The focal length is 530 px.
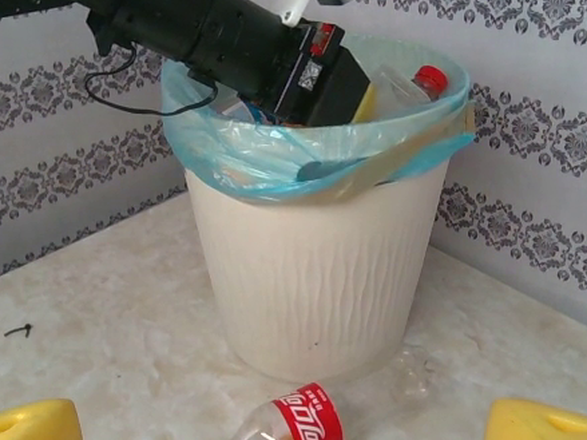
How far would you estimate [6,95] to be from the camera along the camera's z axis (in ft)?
2.243

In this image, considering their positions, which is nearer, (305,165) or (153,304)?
(305,165)

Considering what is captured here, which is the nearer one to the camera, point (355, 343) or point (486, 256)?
point (355, 343)

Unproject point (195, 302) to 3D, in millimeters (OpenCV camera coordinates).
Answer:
(-123, 104, 658)

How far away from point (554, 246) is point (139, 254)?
539 millimetres

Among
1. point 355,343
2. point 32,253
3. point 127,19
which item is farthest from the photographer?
point 32,253

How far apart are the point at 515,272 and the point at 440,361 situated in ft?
0.592

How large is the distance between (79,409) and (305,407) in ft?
0.793

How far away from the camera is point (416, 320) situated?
0.631 meters

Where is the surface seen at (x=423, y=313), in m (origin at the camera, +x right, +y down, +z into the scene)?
(0.157, 0.114, 0.640)

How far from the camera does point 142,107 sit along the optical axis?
33.17 inches

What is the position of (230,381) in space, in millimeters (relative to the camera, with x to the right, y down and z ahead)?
(-67, 173, 558)

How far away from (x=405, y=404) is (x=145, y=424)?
0.262 m

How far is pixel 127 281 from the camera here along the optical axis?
27.31 inches

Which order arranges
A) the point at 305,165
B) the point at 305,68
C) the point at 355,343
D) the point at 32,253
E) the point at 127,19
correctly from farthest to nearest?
the point at 32,253, the point at 355,343, the point at 305,165, the point at 305,68, the point at 127,19

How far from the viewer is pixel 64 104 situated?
2.453 ft

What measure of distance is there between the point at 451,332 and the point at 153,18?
478 mm

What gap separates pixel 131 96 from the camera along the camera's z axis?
2.693 ft

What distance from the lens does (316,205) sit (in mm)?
398

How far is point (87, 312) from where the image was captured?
2.120 feet

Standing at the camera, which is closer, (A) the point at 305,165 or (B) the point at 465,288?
(A) the point at 305,165

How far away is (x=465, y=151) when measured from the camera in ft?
2.169

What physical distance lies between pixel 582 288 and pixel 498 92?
0.250 m
